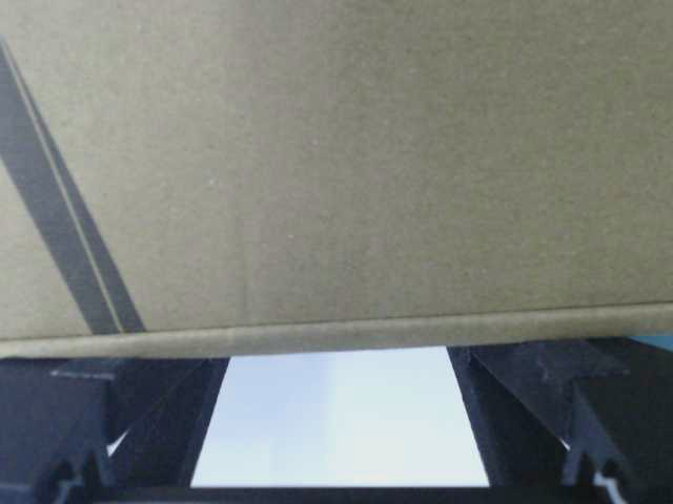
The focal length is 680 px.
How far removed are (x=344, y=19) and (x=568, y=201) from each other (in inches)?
1.50

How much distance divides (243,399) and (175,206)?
0.23 m

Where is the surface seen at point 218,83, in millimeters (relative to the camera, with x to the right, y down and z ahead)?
(-14, -21, 81)

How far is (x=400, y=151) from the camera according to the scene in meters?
0.09

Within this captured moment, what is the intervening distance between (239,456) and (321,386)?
1.96 inches

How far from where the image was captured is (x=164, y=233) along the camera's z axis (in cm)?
9.2

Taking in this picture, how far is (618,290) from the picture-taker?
0.10 metres

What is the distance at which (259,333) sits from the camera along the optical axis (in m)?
0.10

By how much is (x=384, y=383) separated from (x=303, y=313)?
22.4 centimetres

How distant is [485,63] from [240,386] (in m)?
0.25

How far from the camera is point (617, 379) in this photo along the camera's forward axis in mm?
89

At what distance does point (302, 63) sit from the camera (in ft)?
0.26

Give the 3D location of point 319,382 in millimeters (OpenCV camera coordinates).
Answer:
(-6, 55, 313)

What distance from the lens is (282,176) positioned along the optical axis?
8.8 centimetres

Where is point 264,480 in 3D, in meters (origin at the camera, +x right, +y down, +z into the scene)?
(-0.031, 0.102, 0.317)

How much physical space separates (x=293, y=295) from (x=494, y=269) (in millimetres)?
29

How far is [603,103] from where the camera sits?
0.275 ft

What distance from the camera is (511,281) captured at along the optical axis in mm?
98
